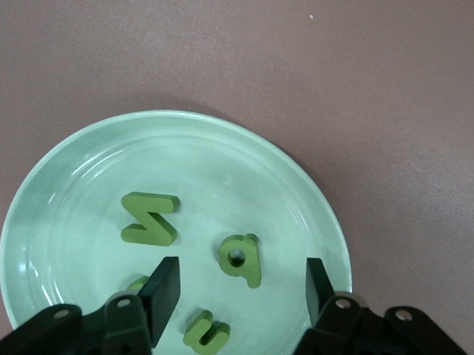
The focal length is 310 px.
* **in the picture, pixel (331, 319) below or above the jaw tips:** below
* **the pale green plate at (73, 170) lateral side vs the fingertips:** left
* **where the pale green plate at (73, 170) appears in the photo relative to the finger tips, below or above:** above
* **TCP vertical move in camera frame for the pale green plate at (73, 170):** up
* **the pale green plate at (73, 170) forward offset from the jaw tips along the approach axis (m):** 0.018
